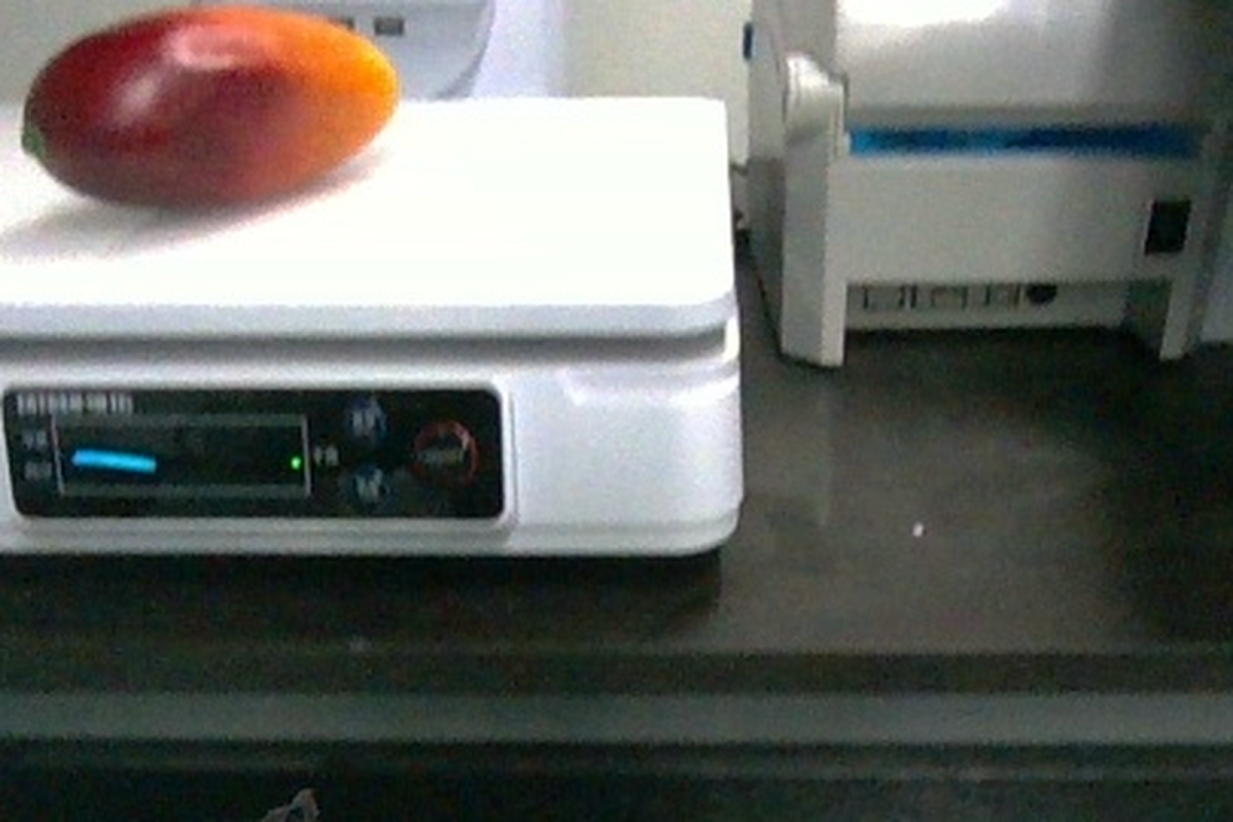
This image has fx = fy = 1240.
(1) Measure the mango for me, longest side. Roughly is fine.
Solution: The longest visible dimension of the mango is 0.11 m.
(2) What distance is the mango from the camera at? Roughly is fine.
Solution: The distance between the lens and the mango is 0.35 m.
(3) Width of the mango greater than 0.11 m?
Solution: no
